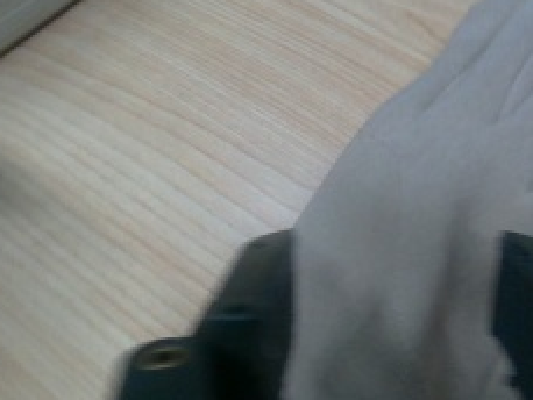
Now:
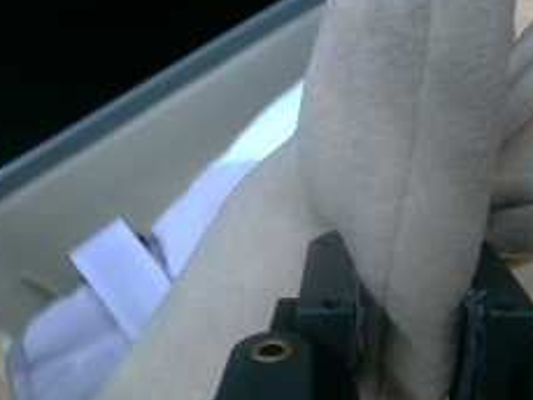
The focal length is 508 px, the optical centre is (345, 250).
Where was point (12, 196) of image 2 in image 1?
out of view
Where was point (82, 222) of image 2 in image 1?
out of view
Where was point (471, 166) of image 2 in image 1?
moved
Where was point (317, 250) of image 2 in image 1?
on the gripper
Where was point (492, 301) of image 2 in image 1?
on the gripper
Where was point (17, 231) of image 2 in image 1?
out of view
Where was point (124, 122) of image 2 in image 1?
out of view
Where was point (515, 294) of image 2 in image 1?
on the gripper
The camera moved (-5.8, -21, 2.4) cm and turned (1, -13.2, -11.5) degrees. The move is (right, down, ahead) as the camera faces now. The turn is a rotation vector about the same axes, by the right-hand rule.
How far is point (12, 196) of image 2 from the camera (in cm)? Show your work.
Same point in image 1: out of view, so can't triangulate
Depth by eye ≈ 24.9 cm
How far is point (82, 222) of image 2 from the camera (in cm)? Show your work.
Same point in image 1: out of view, so can't triangulate
Depth by eye ≈ 27.3 cm
